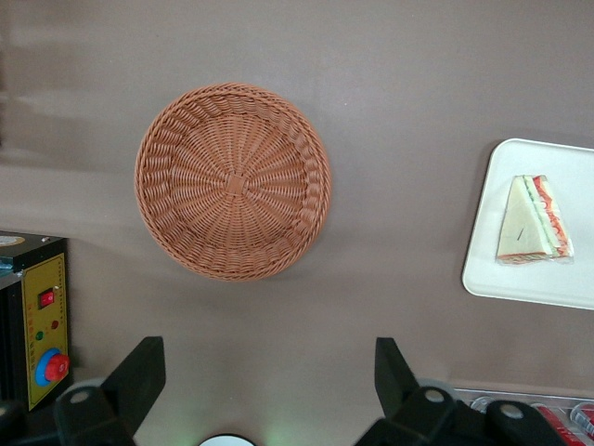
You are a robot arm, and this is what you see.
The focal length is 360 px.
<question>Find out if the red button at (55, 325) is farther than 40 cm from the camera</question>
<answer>Yes</answer>
